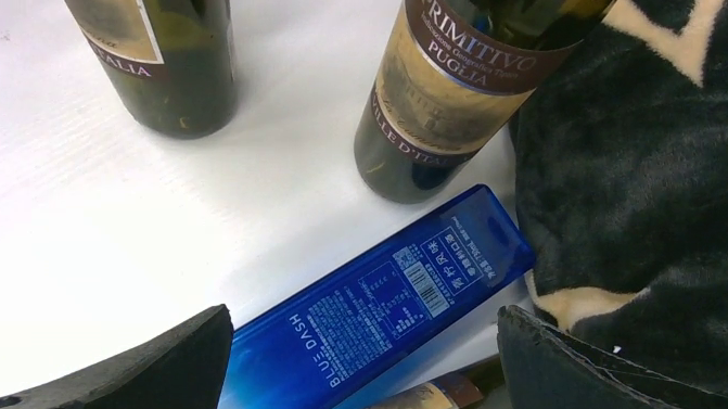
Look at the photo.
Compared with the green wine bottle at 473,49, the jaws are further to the left in the image.
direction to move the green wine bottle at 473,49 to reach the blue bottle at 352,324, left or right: left
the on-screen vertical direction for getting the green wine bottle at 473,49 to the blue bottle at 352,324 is down
